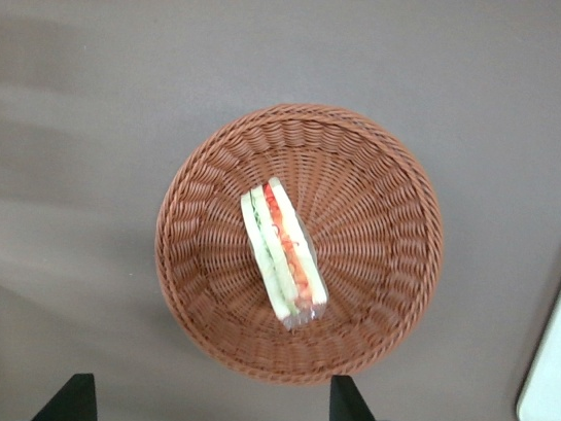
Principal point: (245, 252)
Prompt: Relative to the gripper's fingertips, what are the x, y and z of the sandwich? Camera axes x forward, y left, z up; units centimetres.
Response: (20.6, -4.8, 5.2)

